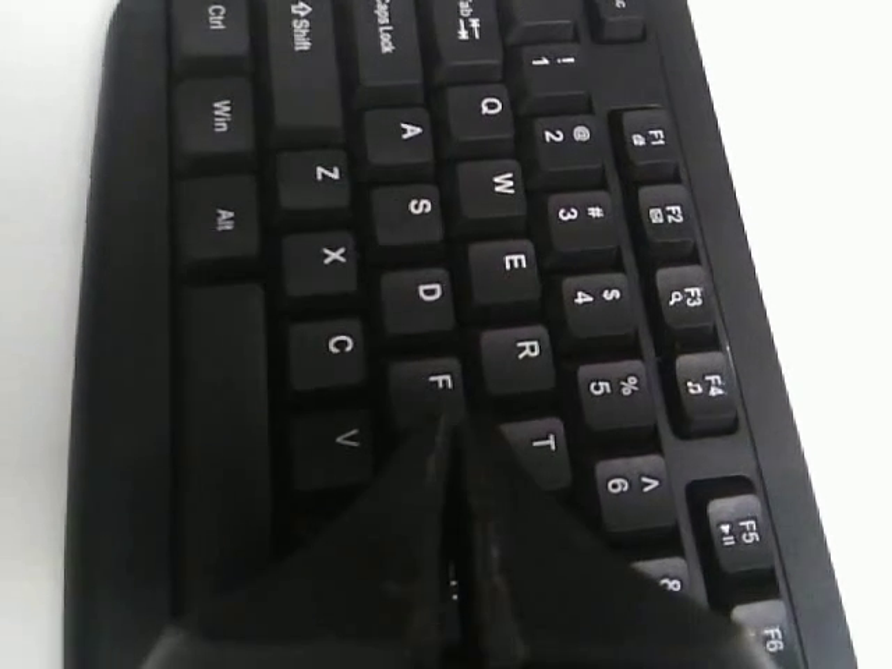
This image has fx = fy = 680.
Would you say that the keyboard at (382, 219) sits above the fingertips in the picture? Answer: yes
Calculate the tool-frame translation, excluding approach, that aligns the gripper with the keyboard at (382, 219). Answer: left 1.4 cm, up 4.0 cm
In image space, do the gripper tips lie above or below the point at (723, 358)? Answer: below
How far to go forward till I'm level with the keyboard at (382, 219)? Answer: around 4.2 cm
